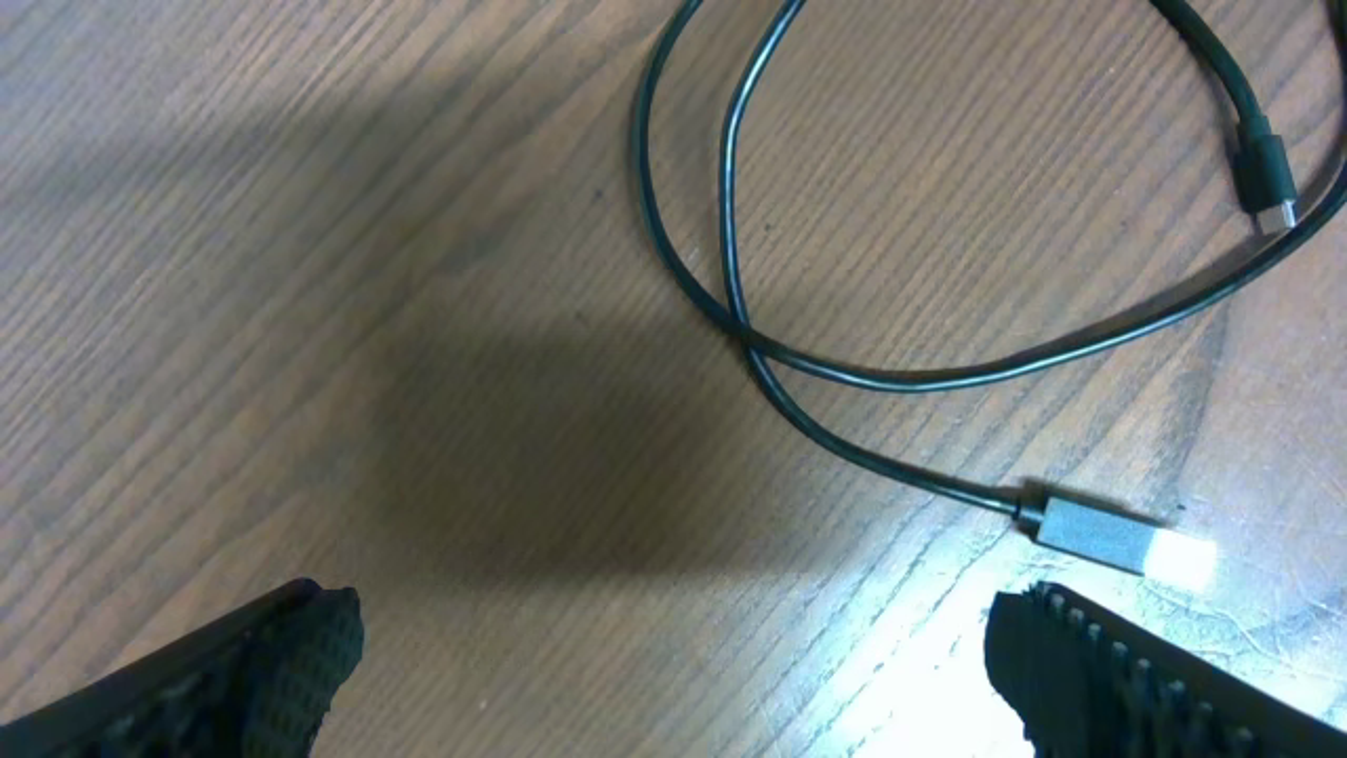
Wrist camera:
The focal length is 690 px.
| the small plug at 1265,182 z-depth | 0.181 meters |
